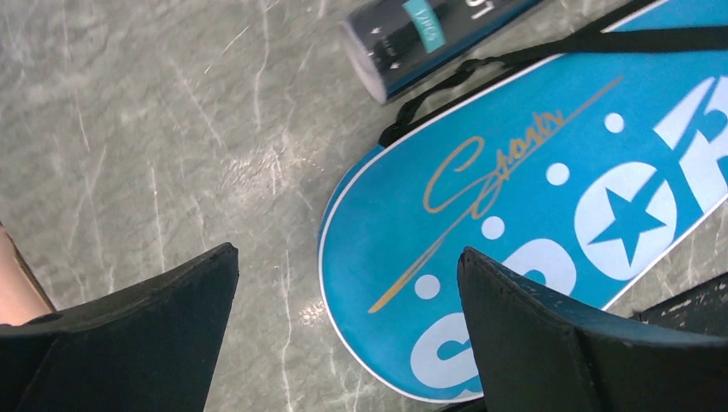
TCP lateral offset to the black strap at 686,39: Right: 0.263 m.
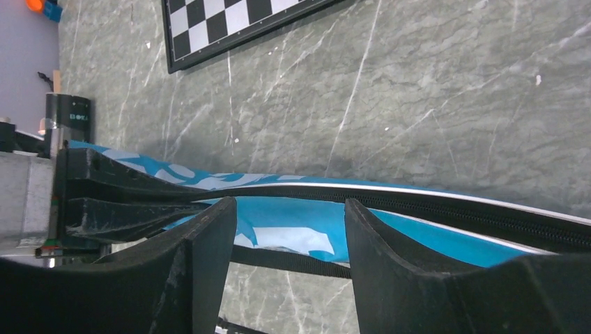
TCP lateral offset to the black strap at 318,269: Right: 0.025 m.
